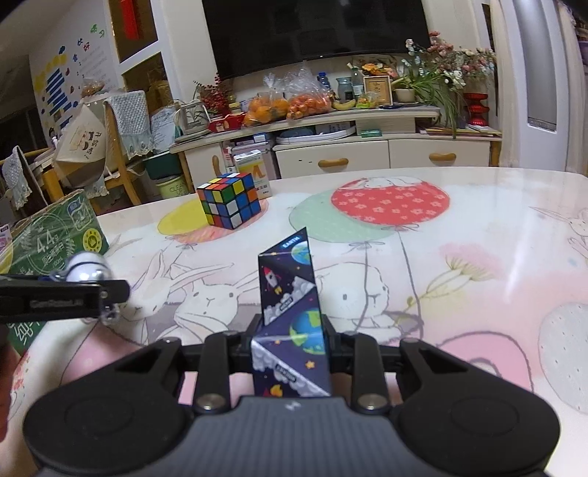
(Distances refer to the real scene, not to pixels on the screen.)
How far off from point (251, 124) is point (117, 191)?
3.461ft

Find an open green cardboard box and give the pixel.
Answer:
(55, 235)

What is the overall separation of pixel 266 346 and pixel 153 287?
0.179m

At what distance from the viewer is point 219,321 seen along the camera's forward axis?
177 millimetres

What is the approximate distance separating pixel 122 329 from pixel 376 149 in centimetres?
111.2

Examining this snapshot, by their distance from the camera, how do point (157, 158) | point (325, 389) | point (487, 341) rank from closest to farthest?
point (325, 389) < point (487, 341) < point (157, 158)

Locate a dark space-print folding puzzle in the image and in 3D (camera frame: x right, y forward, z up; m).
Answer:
[290,316], at (-0.001, 0.101, -0.022)

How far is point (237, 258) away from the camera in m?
0.237

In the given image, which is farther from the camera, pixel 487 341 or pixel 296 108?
pixel 296 108

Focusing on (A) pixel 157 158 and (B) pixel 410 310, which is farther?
(A) pixel 157 158

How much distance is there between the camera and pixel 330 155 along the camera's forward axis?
1.100 meters

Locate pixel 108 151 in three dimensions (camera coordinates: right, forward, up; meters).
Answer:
(-0.987, 1.143, 0.566)

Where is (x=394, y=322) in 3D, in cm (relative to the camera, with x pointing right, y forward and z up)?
(5.9, 15.0, -3.8)

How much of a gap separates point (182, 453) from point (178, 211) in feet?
1.255

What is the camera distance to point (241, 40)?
41.14 inches

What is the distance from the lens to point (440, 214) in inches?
9.22

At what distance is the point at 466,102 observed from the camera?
3.195 feet

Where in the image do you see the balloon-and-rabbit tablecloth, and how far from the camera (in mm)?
(423, 264), 184 mm

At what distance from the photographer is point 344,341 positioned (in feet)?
0.320

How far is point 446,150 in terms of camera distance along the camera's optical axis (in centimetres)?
97.3
